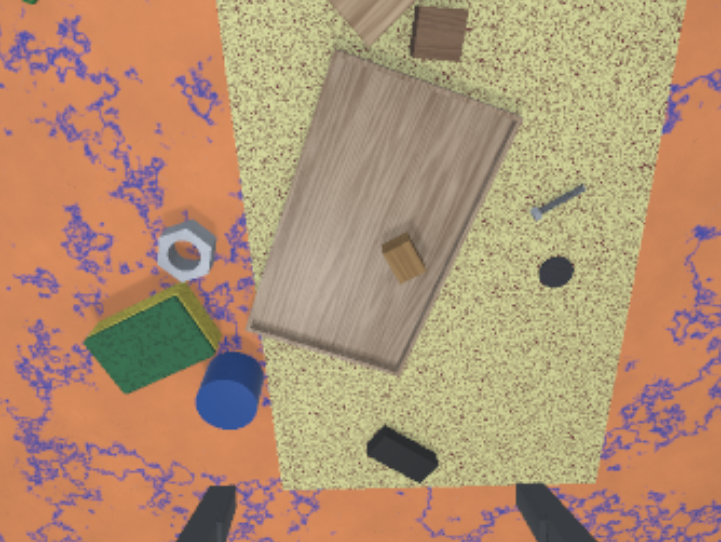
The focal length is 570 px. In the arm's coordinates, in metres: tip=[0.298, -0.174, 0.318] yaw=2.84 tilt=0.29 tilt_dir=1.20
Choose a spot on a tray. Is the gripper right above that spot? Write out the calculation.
Tray: at (370, 195)
Where the gripper would land: (357, 204)
Error right in the picture: about 0.009 m
Error up in the picture: about 0.007 m
Picture right, in the arm's axes = (cos(yaw), sin(yaw)) = (cos(2.84), sin(2.84)) = (-0.955, 0.297)
Picture up, in the arm's axes = (-sin(yaw), cos(yaw)) = (-0.297, -0.955)
Move = error right * picture right + error up * picture up = 0.009 * (-0.955, 0.297) + 0.007 * (-0.297, -0.955) = (-0.011, -0.004) m
Goal = tip + move = (0.298, -0.174) + (-0.011, -0.004) = (0.287, -0.178) m
Distance to move = sqrt((-0.011)^2 + (-0.004)^2) = 0.012 m
Lined up (within 0.02 m)? 0.012 < 0.02, so yes
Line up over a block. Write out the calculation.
Block: at (402, 258)
Where the gripper would land: (357, 204)
Error right in the picture: about 0.033 m
Error up in the picture: about -0.035 m
Picture right, in the arm's axes = (cos(yaw), sin(yaw)) = (cos(2.84), sin(2.84)) = (-0.955, 0.297)
Picture up, in the arm's axes = (-sin(yaw), cos(yaw)) = (-0.297, -0.955)
Move = error right * picture right + error up * picture up = 0.033 * (-0.955, 0.297) + (-0.035) * (-0.297, -0.955) = (-0.021, 0.043) m
Goal = tip + move = (0.298, -0.174) + (-0.021, 0.043) = (0.277, -0.131) m
Distance to move = sqrt((-0.021)^2 + 0.043^2) = 0.048 m
Lined up already (within 0.02 m)? 0.048 >= 0.02, so no
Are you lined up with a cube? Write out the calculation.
Cube: at (439, 33)
Where the gripper would land: (357, 204)
Error right in the picture: about 0.048 m
Error up in the picture: about 0.114 m
Picture right, in the arm's axes = (cos(yaw), sin(yaw)) = (cos(2.84), sin(2.84)) = (-0.955, 0.297)
Picture up, in the arm's axes = (-sin(yaw), cos(yaw)) = (-0.297, -0.955)
Move = error right * picture right + error up * picture up = 0.048 * (-0.955, 0.297) + 0.114 * (-0.297, -0.955) = (-0.080, -0.095) m
Goal = tip + move = (0.298, -0.174) + (-0.080, -0.095) = (0.218, -0.269) m
Distance to move = sqrt((-0.080)^2 + (-0.095)^2) = 0.124 m
Lined up (within 0.02 m)? 0.124 >= 0.02, so no
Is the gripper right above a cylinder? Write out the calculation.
Cylinder: at (229, 391)
Where the gripper would land: (357, 204)
Error right in the picture: about -0.101 m
Error up in the picture: about -0.141 m
Picture right, in the arm's axes = (cos(yaw), sin(yaw)) = (cos(2.84), sin(2.84)) = (-0.955, 0.297)
Picture up, in the arm's axes = (-sin(yaw), cos(yaw)) = (-0.297, -0.955)
Move = error right * picture right + error up * picture up = -0.101 * (-0.955, 0.297) + (-0.141) * (-0.297, -0.955) = (0.138, 0.105) m
Goal = tip + move = (0.298, -0.174) + (0.138, 0.105) = (0.436, -0.069) m
Distance to move = sqrt(0.138^2 + 0.105^2) = 0.173 m
Lined up (within 0.02 m)? 0.173 >= 0.02, so no
